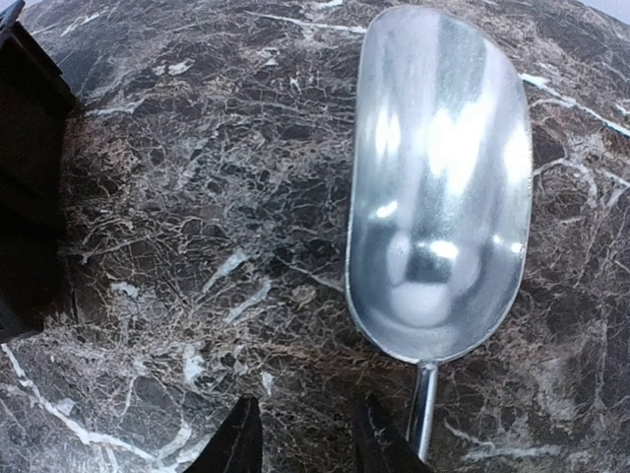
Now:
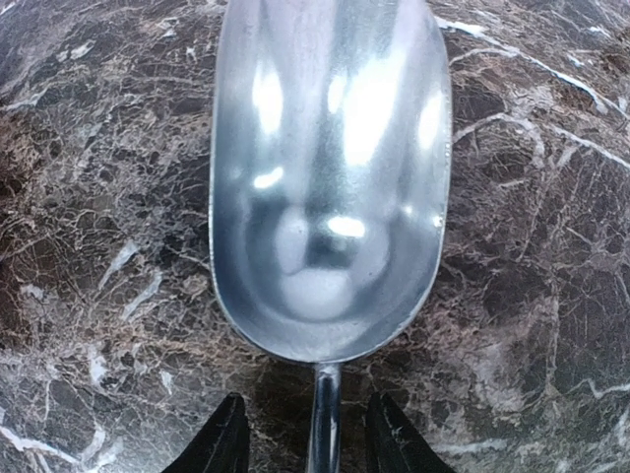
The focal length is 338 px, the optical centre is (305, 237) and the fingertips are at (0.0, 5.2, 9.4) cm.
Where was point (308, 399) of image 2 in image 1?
[400, 401]
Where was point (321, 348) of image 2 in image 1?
[421, 350]
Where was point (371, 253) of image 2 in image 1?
[462, 272]
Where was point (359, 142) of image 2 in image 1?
[454, 177]
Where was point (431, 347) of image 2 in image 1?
[504, 358]
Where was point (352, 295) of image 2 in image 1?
[447, 306]
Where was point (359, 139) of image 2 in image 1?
[454, 174]
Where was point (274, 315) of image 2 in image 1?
[382, 319]
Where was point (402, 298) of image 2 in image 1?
[489, 310]
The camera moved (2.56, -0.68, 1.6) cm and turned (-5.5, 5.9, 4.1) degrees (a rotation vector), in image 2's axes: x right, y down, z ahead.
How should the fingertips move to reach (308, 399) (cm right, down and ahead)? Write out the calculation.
Same point in image 1: (400, 401)
Lens distortion: too large to triangulate
Depth by eye ~ 10.4 cm
Right of the camera ~ 0.1 cm
Down from the camera ~ 5.4 cm
Offset = (right, down, depth) - fingertips = (0.1, 5.4, 10.4) - (0.0, 5.2, 9.4) = (0.1, 0.2, 1.0) cm
Between the fingers? maybe
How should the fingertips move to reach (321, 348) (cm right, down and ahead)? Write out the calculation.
Same point in image 1: (421, 350)
Lens distortion: too large to triangulate
Depth by eye ~ 9.8 cm
Right of the camera = (x - centre x) * depth / focal length = (321 - 305) * 9.8 / 338 = 0.5 cm
Down from the camera = (y - centre y) * depth / focal length = (348 - 237) * 9.8 / 338 = 3.2 cm
Offset = (right, down, depth) - fingertips = (0.5, 3.2, 9.8) - (0.0, 5.2, 9.4) = (0.5, -2.0, 0.4) cm
Between the fingers? maybe
